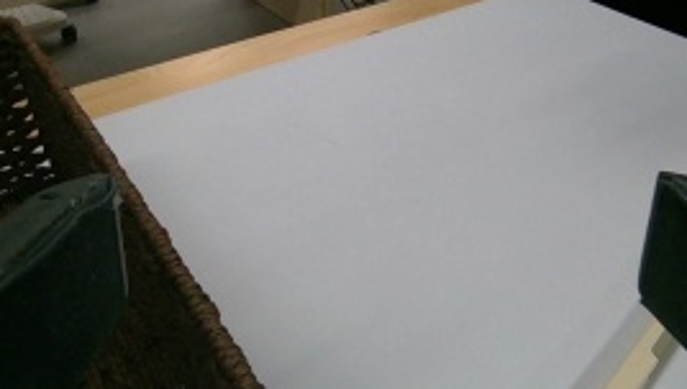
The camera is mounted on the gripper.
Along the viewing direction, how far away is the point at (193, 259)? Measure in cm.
32.9
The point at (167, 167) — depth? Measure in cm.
39.1
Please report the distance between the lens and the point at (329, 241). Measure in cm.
34.6
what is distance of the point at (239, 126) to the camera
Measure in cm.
43.3
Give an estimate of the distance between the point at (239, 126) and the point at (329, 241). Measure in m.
0.140
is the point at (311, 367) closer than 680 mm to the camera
yes
